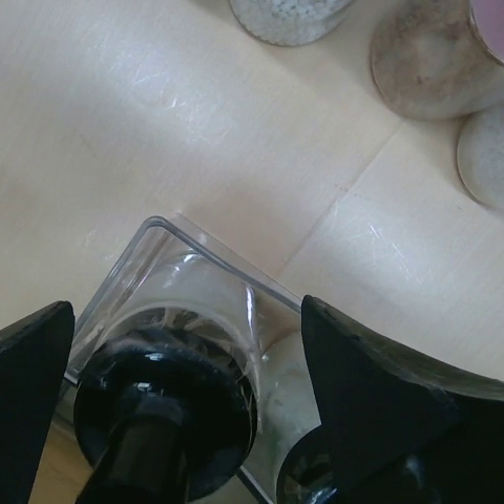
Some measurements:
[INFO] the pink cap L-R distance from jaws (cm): 9.5 right
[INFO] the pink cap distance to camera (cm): 12.2
